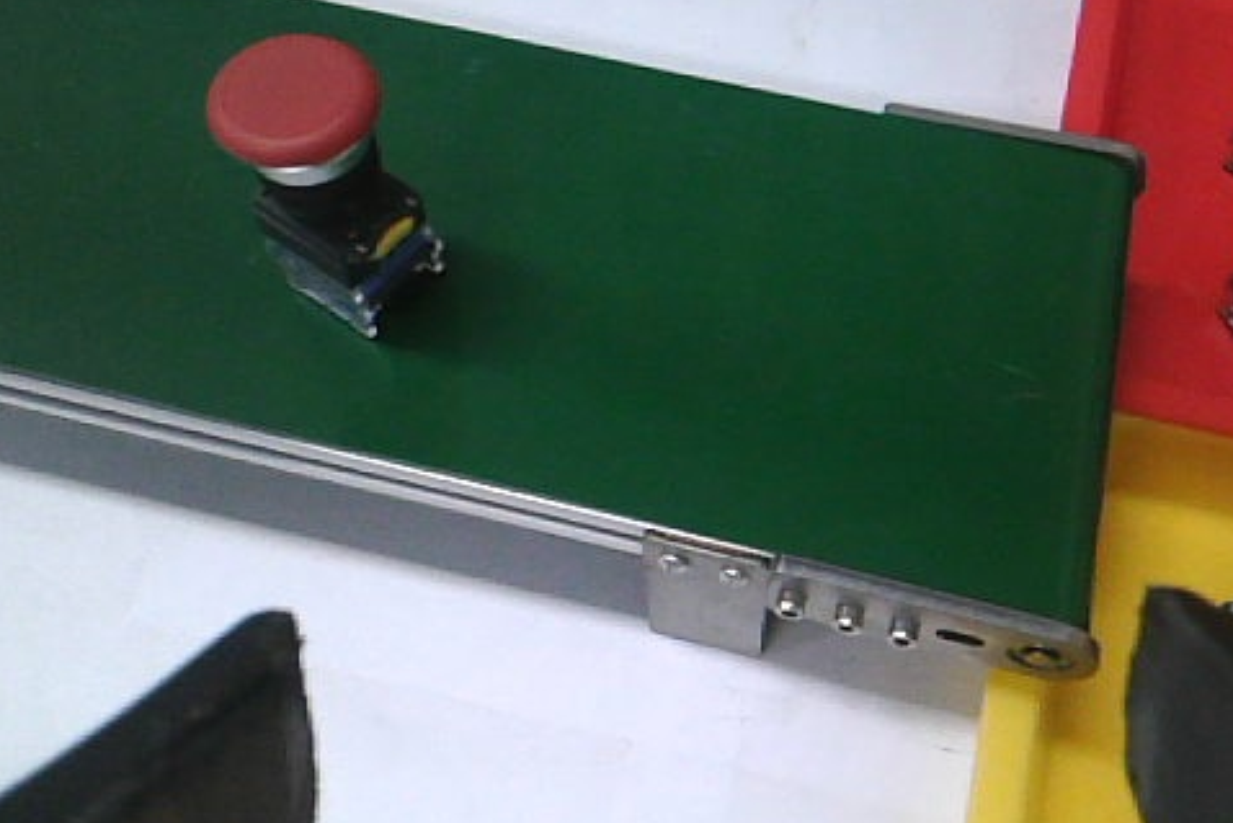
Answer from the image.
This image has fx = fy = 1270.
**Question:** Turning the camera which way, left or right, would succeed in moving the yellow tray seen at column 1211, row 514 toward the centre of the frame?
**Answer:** Right.

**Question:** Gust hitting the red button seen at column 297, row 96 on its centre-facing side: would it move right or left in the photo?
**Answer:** Left.

